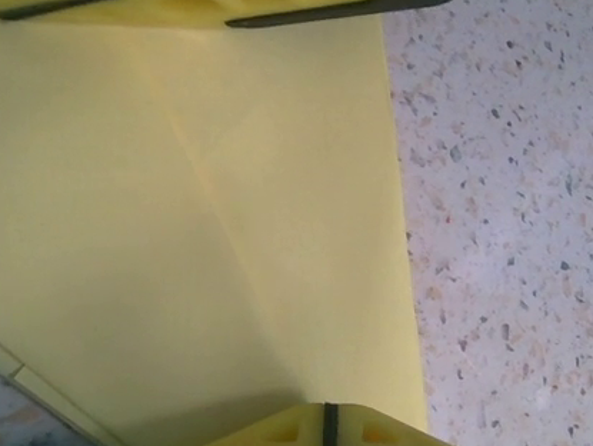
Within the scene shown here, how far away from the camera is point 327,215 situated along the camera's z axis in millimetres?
106

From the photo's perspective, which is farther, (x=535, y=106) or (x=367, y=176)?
(x=535, y=106)

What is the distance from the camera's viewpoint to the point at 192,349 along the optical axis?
90 mm

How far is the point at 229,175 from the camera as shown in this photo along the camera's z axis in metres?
0.098

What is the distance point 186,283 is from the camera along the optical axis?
9.2cm

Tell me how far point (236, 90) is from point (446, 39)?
0.057 meters

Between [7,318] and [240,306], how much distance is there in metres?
0.035

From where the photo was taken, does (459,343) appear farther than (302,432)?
Yes

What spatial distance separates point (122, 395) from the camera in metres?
0.085

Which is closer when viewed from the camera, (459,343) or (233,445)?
(233,445)

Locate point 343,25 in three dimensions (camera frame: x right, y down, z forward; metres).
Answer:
(0.010, -0.041, 0.115)

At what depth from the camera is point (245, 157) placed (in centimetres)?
10.0

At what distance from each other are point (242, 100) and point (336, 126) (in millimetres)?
20

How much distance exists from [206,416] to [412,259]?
0.165 ft

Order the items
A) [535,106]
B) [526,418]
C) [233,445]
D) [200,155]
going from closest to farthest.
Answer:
1. [233,445]
2. [200,155]
3. [526,418]
4. [535,106]

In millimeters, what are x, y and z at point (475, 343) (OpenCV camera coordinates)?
(38, 26, 115)

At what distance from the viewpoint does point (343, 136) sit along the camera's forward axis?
0.363 feet

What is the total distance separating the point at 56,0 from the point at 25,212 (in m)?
0.030

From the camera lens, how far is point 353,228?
108 mm

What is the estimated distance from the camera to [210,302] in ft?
0.305

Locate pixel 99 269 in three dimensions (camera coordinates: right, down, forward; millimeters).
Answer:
(-30, 7, 86)

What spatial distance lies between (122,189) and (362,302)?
48 millimetres

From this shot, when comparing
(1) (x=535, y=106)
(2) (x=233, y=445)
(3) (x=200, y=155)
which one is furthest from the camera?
(1) (x=535, y=106)
